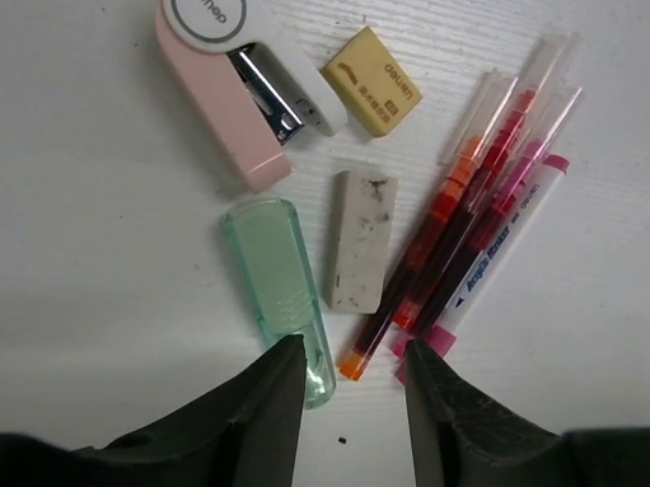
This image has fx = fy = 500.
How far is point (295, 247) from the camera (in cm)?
18.2
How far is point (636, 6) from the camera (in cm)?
22.4
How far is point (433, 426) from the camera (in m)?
0.083
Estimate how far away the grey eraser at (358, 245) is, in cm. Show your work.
True size ≈ 5.4 cm
Opposite edges: (350, 312), (368, 173)
Apparent size = √((368 - 350)² + (312 - 173)²) = 140 px
Depth = focal length · true size / apparent size = 500 · 5.4 / 140 = 19.3 cm
